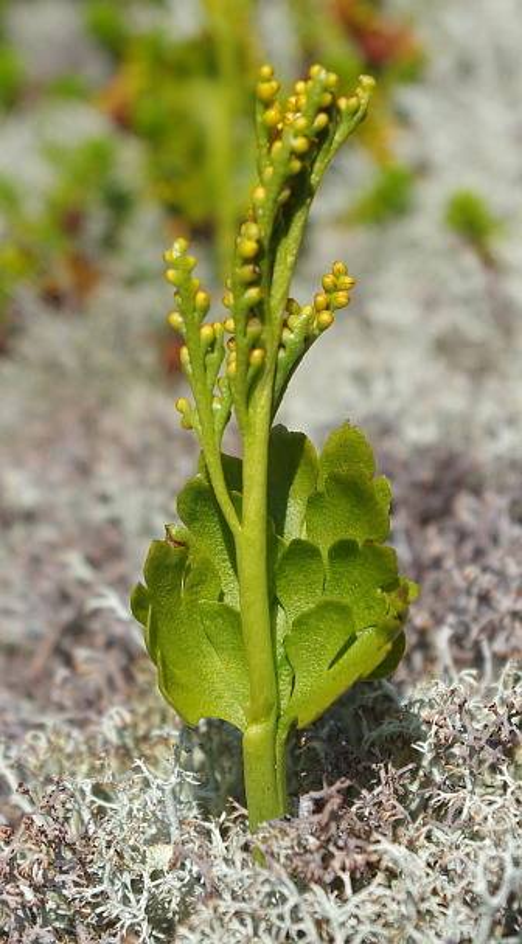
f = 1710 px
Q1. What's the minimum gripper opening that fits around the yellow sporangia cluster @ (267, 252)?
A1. approx. 1.6 centimeters

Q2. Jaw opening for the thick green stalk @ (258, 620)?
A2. approx. 0.3 centimeters

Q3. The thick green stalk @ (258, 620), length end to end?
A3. approx. 4.1 centimeters

